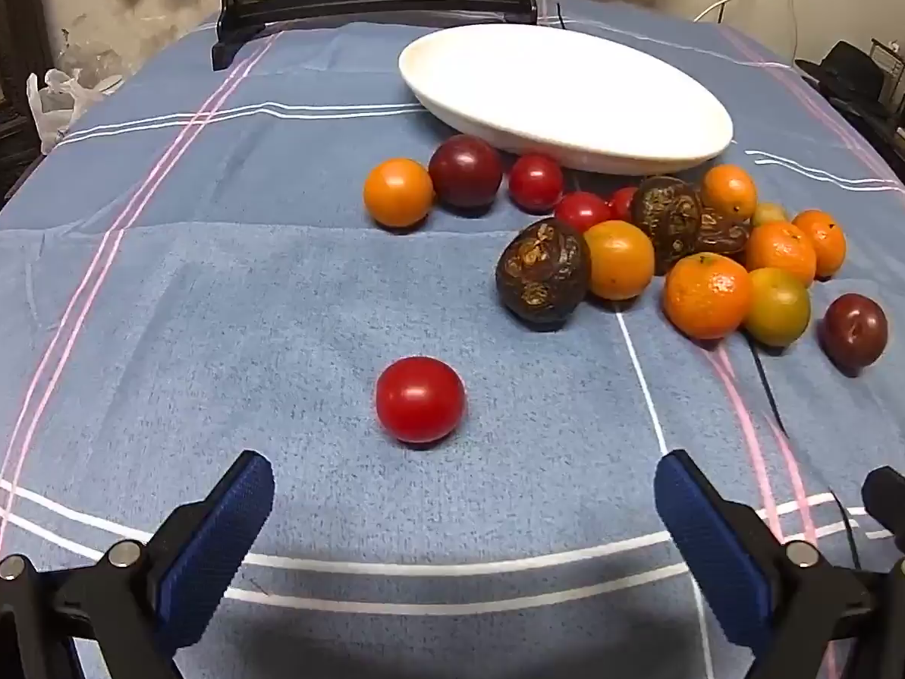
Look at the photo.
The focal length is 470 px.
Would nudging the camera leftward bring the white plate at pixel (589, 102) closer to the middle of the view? no
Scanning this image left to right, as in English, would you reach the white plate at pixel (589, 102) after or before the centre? after
